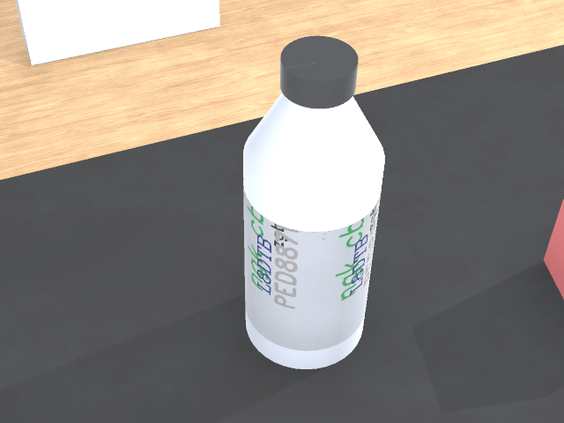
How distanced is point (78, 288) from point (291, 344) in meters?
0.122

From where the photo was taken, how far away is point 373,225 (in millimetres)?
396

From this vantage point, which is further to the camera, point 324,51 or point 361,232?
point 361,232

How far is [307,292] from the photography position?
1.322 feet

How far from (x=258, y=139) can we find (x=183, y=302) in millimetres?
131

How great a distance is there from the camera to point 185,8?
1.705m

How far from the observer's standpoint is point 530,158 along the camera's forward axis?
1.829 feet

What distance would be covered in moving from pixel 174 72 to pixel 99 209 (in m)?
1.172

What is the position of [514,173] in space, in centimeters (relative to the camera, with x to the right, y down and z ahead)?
(13.9, -2.3, 54.8)

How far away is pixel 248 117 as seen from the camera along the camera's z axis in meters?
1.573

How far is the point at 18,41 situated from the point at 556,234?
1.437 meters

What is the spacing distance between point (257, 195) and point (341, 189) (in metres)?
0.036

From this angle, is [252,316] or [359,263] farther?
[252,316]

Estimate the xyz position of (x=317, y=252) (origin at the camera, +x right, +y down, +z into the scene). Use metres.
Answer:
(0.015, 0.017, 0.385)

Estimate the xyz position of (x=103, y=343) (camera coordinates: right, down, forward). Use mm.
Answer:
(-89, 65, 453)

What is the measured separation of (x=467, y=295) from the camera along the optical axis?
479 millimetres

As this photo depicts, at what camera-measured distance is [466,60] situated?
1704 millimetres

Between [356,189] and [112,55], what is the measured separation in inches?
55.13

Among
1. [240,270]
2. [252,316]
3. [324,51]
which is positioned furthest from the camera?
[240,270]

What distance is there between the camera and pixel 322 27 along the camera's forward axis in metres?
1.772

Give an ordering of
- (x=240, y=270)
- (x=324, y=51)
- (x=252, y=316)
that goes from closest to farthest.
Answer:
(x=324, y=51) < (x=252, y=316) < (x=240, y=270)

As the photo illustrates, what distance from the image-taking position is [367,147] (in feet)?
1.213
